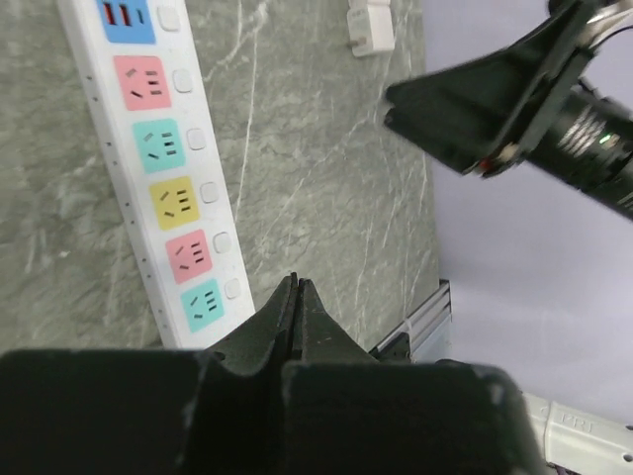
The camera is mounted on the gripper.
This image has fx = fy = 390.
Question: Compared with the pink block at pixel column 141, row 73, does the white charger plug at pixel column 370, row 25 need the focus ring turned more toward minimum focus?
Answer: no

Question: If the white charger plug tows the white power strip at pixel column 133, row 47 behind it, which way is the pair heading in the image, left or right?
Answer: right

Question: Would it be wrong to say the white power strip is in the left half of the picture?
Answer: no

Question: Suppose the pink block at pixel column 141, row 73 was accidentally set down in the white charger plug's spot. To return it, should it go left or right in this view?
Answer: left

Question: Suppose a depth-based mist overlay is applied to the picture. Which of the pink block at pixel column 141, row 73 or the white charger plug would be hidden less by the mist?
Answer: the pink block

